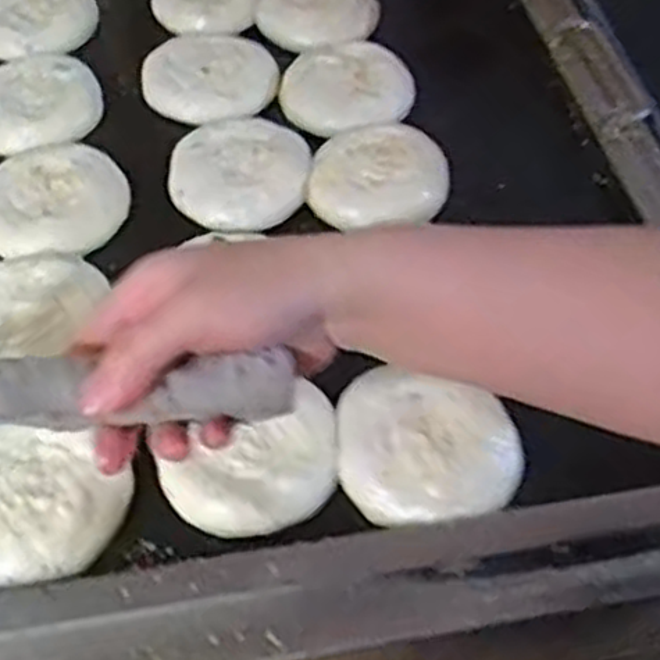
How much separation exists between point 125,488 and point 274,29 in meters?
0.438

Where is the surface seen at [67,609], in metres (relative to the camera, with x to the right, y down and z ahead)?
(-0.130, 0.136, 0.484)

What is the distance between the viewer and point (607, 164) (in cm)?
69.6

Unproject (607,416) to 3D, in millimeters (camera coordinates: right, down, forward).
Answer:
(116, 35, 406)

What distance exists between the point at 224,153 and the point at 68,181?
0.111m

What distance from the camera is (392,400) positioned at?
0.550 meters

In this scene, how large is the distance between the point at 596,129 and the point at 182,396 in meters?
0.460

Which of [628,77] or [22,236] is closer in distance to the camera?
[22,236]

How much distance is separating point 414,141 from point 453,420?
23.8 cm

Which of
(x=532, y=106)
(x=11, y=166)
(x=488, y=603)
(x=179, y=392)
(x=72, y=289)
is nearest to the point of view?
(x=179, y=392)

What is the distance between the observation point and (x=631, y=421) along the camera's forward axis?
40.5cm

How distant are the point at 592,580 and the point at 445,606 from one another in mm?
77

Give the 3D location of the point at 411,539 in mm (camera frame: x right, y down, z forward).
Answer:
(42, 108, 509)

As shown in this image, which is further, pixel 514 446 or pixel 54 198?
pixel 54 198

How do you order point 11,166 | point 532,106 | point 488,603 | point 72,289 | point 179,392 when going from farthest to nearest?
point 532,106 > point 11,166 > point 72,289 > point 488,603 > point 179,392

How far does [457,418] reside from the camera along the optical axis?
541 millimetres

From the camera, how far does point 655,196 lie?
68.8cm

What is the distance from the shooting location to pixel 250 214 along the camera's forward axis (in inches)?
26.19

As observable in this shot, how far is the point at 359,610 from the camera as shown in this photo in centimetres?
49.4

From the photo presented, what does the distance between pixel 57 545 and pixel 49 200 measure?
0.816 ft

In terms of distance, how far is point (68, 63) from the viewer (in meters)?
0.745

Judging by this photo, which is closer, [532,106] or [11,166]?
[11,166]

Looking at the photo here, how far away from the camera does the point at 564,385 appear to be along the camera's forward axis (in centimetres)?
40.2
